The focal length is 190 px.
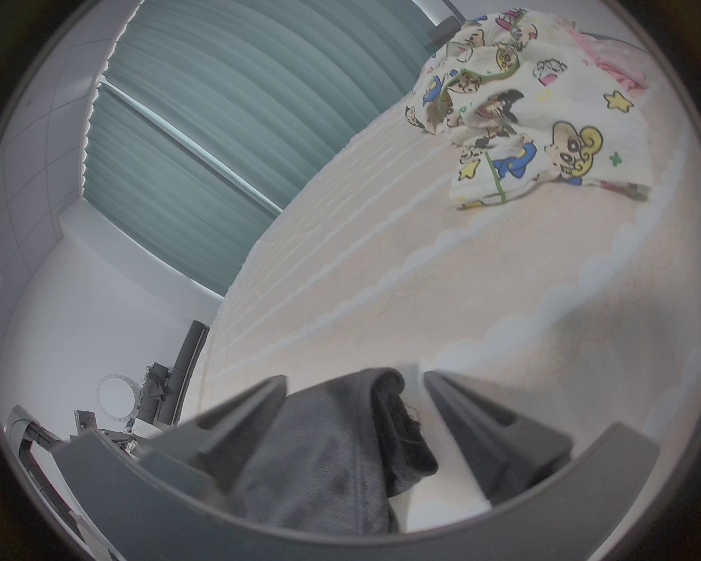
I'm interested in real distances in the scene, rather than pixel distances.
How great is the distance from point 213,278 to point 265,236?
1.50 meters

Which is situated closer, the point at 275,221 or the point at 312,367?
the point at 312,367

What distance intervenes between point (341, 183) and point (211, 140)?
4.594ft

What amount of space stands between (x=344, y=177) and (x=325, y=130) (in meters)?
0.99

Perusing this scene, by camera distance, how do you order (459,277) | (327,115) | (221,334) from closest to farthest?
(459,277)
(221,334)
(327,115)

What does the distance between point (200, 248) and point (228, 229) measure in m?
0.47

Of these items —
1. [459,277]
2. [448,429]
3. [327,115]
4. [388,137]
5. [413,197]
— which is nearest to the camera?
[448,429]

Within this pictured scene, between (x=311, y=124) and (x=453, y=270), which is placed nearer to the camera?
(x=453, y=270)

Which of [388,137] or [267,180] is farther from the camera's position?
[267,180]

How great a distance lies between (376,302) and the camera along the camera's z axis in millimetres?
150

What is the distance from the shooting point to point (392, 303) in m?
0.14

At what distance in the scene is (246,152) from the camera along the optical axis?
1.12m

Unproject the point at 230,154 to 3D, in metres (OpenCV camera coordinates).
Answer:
(-0.898, -0.954, 1.107)

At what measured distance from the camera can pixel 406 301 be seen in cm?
13.1

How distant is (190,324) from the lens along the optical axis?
5.887 ft

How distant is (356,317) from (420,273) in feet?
0.21

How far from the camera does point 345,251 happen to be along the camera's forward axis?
23.2 centimetres

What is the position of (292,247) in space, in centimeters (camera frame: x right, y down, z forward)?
(-13.8, -8.1, 43.5)

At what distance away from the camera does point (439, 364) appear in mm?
92

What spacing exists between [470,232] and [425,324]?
0.237 feet

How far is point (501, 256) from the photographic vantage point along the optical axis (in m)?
0.09

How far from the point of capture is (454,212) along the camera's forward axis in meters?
0.14

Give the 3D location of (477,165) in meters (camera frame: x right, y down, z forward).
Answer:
(0.101, -0.092, 0.117)
